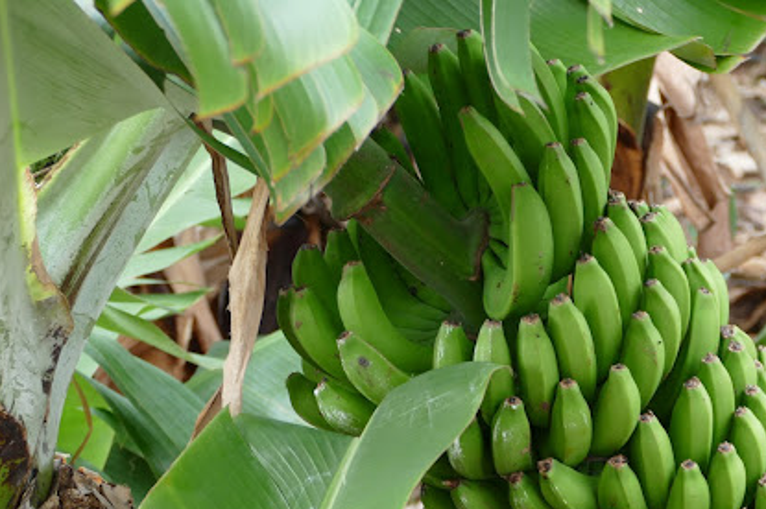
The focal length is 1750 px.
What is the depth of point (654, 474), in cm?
171.7
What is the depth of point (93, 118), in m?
1.507
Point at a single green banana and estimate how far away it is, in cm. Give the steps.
Location: (449, 118)
Edges: (438, 43), (469, 205)
Span in pixels = sqrt((469 - 438)**2 + (205 - 43)**2) = 165 px
Real span ~ 15.9 cm
Depth = focal length * real span / span in pixels = 1750 * 15.9 / 165 = 168.6 cm
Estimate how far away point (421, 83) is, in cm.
172.1
